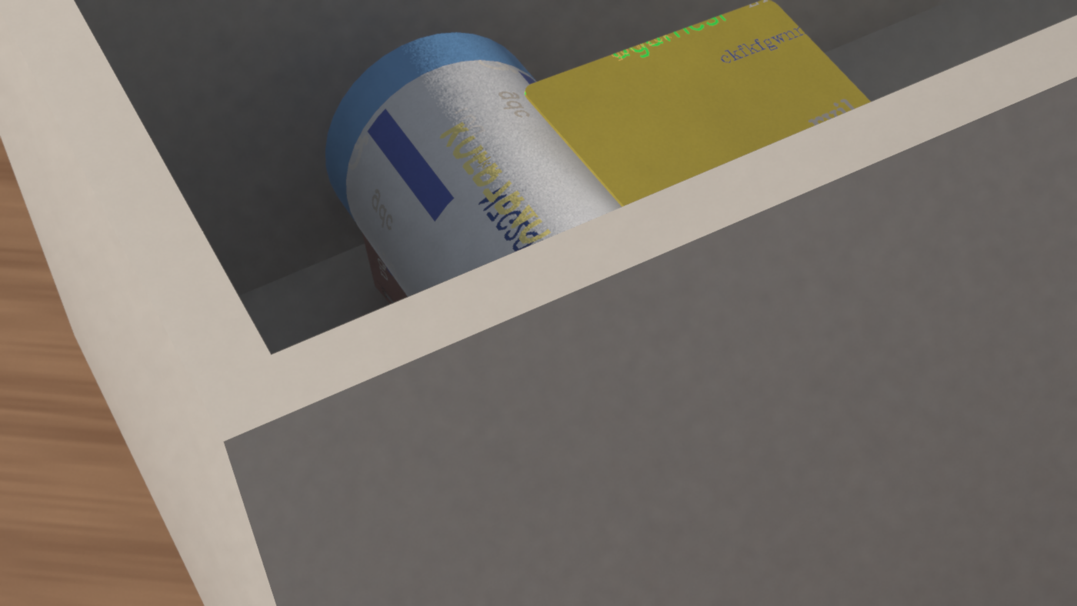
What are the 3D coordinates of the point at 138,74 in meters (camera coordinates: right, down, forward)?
(-0.107, -0.061, 0.683)

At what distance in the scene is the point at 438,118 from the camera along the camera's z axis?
0.646 metres

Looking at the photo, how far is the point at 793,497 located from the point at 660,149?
0.147 meters

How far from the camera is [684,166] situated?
0.627 m

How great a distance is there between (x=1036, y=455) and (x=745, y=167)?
118 mm

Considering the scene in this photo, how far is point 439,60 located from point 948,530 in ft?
0.662

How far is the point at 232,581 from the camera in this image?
1.767 ft

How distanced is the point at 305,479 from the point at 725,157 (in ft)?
0.732

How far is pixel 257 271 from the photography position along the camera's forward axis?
0.749 m

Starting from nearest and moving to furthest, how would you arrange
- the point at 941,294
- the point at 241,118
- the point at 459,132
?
1. the point at 941,294
2. the point at 459,132
3. the point at 241,118

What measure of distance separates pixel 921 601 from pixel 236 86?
0.838 ft

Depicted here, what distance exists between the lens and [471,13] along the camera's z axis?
28.38 inches

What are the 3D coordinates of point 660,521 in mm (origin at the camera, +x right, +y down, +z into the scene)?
(23, 42, 490)

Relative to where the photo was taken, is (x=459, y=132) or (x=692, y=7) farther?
(x=692, y=7)

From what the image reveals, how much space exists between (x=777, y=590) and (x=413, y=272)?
154mm

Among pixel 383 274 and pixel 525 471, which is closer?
pixel 525 471

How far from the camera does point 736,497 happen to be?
0.496 metres

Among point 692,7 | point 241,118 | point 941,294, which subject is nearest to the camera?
point 941,294

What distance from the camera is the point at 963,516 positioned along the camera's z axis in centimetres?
53.6

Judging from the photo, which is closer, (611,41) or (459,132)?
(459,132)

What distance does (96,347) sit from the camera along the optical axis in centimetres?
66.9

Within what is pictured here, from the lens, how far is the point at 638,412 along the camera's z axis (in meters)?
0.466

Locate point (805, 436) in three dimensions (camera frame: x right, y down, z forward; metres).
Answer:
(0.052, 0.026, 0.493)
